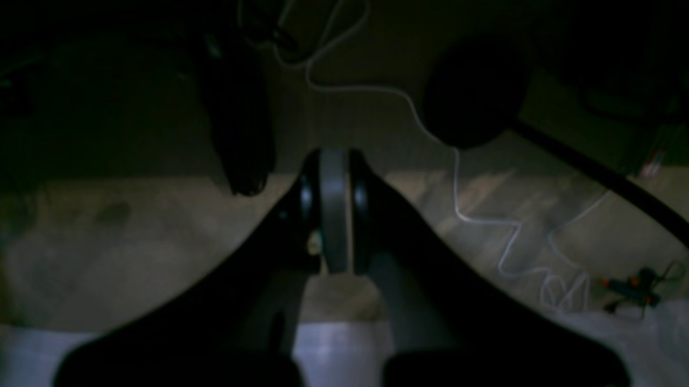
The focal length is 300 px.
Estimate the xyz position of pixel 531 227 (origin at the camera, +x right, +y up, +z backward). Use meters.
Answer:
(0.296, -0.053, -0.468)

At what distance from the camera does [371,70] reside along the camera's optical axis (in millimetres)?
331

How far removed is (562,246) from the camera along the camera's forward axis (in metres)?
0.50

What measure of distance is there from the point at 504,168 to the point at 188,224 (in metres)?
0.44

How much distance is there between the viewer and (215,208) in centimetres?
39.0

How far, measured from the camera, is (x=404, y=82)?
340 millimetres

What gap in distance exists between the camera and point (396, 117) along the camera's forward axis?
14.18 inches

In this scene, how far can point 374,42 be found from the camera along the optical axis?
0.32 m

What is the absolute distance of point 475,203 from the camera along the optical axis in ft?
1.43

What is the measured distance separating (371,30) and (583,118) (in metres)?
0.30

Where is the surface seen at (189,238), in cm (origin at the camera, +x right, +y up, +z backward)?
(-21.7, -6.2, -40.8)

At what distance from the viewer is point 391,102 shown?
351mm

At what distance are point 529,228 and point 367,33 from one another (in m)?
0.39

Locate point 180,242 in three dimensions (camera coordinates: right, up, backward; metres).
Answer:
(-0.230, -0.068, -0.410)

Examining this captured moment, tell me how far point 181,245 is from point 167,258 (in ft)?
0.10

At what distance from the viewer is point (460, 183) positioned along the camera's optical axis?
41.7 cm
